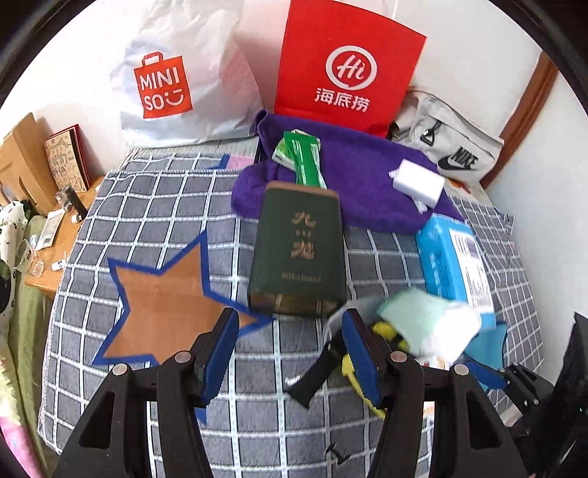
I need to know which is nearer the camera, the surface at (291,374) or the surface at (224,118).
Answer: The surface at (291,374) is nearer the lens.
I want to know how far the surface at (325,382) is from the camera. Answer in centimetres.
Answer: Around 18.8 centimeters.
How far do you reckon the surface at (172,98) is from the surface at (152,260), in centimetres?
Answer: Close to 21.8 centimeters.
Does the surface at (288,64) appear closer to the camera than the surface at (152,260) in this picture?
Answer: no
